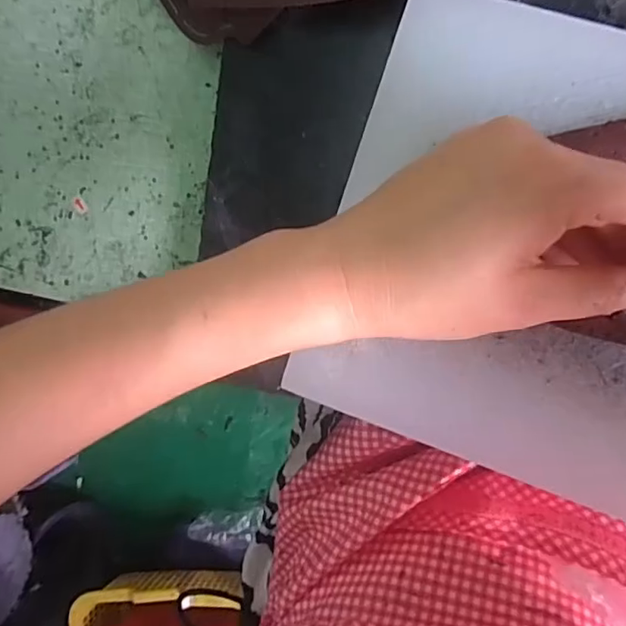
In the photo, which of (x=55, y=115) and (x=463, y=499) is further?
(x=463, y=499)

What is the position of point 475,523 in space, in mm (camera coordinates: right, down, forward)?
(100, 125, 331)

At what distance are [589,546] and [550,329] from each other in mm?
156

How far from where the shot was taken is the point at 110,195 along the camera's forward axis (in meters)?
0.314

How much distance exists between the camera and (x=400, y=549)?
0.341 metres

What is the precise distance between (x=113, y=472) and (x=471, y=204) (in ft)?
3.863

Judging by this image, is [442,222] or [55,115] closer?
[442,222]

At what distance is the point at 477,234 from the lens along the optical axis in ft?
0.507

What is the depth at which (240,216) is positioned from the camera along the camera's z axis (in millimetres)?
277

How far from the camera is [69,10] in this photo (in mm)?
299

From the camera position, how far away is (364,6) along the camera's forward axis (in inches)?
9.66

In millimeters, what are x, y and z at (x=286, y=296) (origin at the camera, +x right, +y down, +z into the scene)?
(-8, -7, 172)

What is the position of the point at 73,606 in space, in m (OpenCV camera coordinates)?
(-0.447, 0.542, 1.084)

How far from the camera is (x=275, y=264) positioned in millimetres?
176

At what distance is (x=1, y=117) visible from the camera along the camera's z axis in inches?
12.56

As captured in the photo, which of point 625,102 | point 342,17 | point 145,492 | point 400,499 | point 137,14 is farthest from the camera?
point 145,492

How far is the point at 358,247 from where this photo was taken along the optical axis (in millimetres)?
171

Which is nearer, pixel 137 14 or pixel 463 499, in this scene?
pixel 137 14

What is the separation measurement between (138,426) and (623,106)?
3.681 ft

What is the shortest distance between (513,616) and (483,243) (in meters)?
0.249

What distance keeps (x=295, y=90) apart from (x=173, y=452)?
102.8 centimetres

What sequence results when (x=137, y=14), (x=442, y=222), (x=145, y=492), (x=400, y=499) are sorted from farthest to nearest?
(x=145, y=492)
(x=400, y=499)
(x=137, y=14)
(x=442, y=222)

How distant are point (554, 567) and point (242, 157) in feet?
0.975
